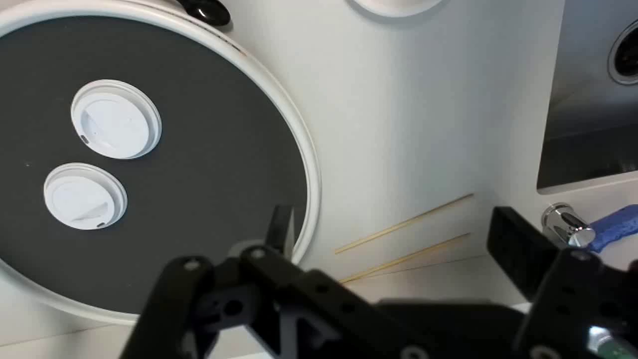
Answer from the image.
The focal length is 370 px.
Operator: Can you see whether pixel (366, 48) or pixel (204, 189) is farther from the camera?
Robot: Pixel (204, 189).
Operator: What depth does the camera see pixel (416, 65) at?
Robot: ~44.2 centimeters.
Operator: Distance between pixel (204, 189) and pixel (483, 57) please
Robot: ~39.7 centimeters.
Operator: From pixel (366, 48), how far is pixel (102, 15)?
Robot: ~28.8 centimeters.
